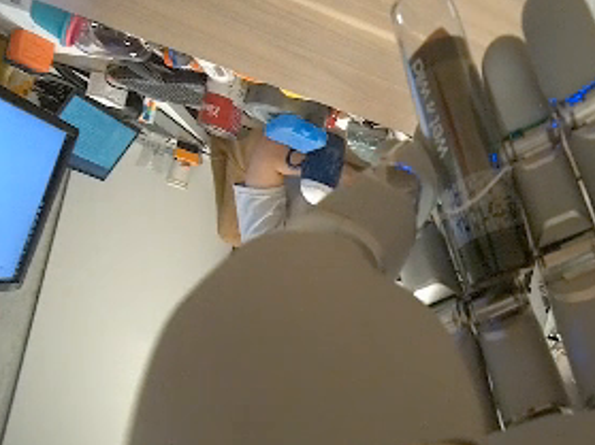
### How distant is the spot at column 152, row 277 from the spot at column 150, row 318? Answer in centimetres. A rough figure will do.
Around 16 cm, point to point.

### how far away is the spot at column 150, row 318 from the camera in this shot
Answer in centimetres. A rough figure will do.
Its depth is about 224 cm.

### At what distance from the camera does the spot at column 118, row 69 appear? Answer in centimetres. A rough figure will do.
It's roughly 115 cm from the lens.

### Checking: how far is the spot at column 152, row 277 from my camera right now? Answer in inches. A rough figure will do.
Estimated at 89 in.

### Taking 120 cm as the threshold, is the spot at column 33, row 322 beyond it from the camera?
Yes

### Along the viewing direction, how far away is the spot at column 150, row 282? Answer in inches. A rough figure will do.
89 in.

